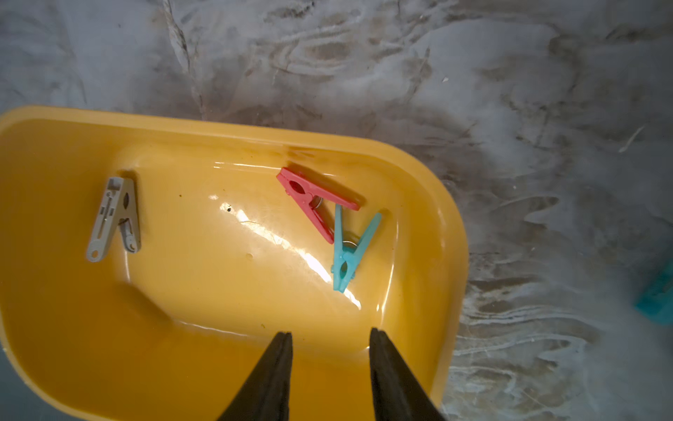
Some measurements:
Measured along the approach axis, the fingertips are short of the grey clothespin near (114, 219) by 80 mm.
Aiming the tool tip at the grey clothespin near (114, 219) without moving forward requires 152 mm to the left and 9 mm up.
